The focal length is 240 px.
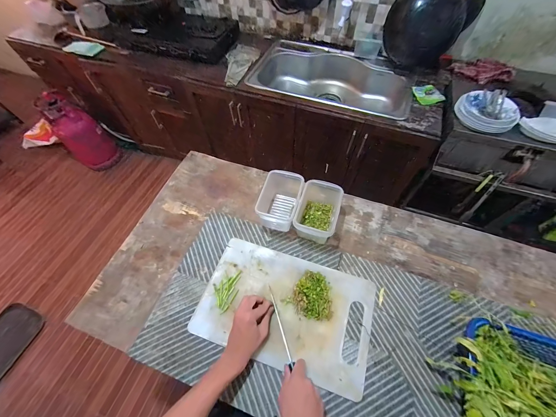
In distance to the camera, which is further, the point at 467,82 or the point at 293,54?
the point at 293,54

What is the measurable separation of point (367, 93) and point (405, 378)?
55.17 inches

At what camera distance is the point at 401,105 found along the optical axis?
1.15 meters

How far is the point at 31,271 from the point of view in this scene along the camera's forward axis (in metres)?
1.58

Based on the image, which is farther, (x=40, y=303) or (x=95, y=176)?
(x=95, y=176)

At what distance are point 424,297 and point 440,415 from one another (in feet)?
0.73

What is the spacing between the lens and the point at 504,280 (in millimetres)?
599

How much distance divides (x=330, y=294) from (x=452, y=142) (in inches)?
37.76

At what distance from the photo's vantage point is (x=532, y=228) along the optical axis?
116.2 centimetres

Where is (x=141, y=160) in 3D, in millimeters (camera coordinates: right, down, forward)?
(-1183, -413, 2051)

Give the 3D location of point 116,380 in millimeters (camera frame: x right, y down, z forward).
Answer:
(-866, 922, 1269)

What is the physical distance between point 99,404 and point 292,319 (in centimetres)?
137.8

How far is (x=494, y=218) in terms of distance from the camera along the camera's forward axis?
1.23m

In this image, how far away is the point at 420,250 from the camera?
0.64 metres

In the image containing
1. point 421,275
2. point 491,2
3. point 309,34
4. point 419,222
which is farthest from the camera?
point 309,34

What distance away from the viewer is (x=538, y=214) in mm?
1113

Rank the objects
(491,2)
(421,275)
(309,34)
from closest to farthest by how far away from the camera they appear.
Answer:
(421,275), (491,2), (309,34)

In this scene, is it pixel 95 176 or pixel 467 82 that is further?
pixel 95 176

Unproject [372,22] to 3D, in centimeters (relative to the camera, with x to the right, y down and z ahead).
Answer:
(50.2, -99.0, 126.3)

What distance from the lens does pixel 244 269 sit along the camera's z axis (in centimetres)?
61.6

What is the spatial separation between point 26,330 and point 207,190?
1.60 meters

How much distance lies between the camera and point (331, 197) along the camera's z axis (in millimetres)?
728

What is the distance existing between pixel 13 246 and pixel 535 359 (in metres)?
2.65
